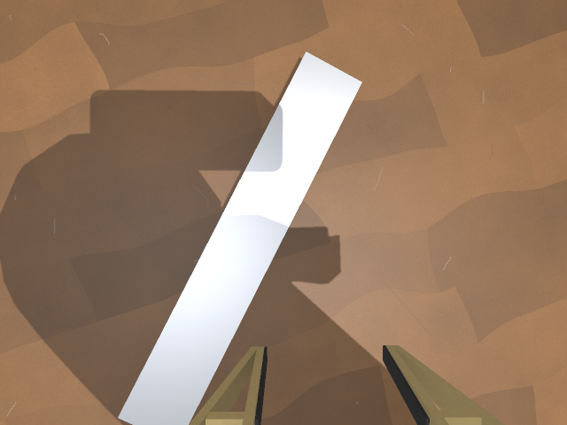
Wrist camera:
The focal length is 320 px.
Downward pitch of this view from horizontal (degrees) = 86
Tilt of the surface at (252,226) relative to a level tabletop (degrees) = 0
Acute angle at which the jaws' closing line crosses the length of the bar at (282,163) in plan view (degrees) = 62
